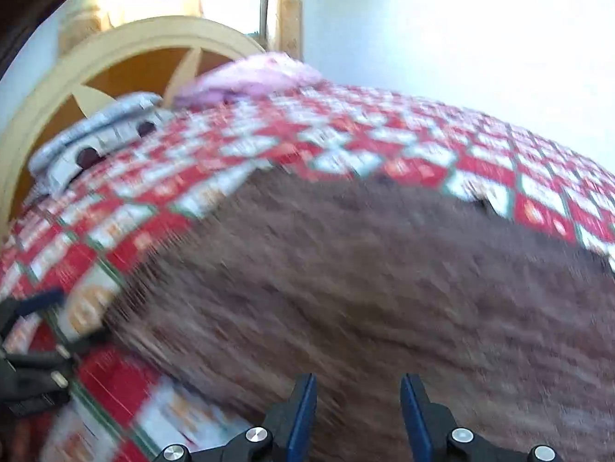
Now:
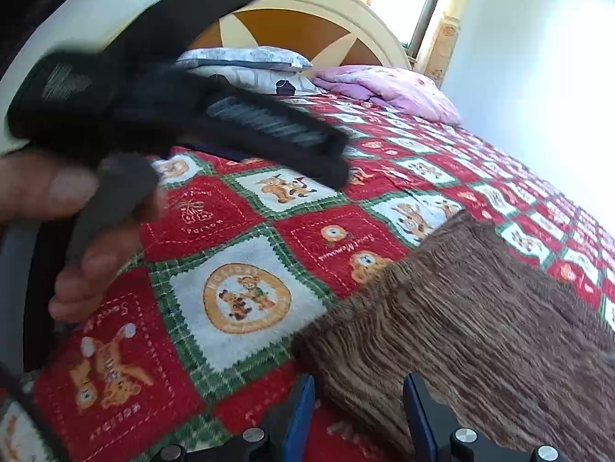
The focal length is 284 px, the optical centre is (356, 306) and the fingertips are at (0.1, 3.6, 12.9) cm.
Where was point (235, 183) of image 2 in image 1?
[87, 237]
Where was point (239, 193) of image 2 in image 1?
[89, 244]
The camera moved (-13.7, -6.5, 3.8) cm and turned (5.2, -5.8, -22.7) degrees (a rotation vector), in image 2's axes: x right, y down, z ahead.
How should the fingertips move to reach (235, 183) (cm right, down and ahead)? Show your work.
In image 1: (87, 237)
Lens distortion: too large to triangulate
Depth by eye ~ 21.7 cm
Right of the camera ~ -10.6 cm
Down from the camera ~ -10.9 cm
From the fingertips = (right, down, depth) - fingertips = (-10.6, -10.9, 21.7) - (0.1, 3.6, 12.9) = (-10.7, -14.5, 8.8) cm
Between the fingers? no
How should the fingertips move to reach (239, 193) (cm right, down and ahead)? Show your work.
In image 1: (89, 244)
Lens distortion: too large to triangulate
Depth by eye ~ 20.9 cm
Right of the camera ~ -9.7 cm
Down from the camera ~ -9.4 cm
From the fingertips = (right, down, depth) - fingertips = (-9.7, -9.4, 20.9) - (0.1, 3.6, 12.9) = (-9.8, -13.0, 8.0) cm
Between the fingers? no
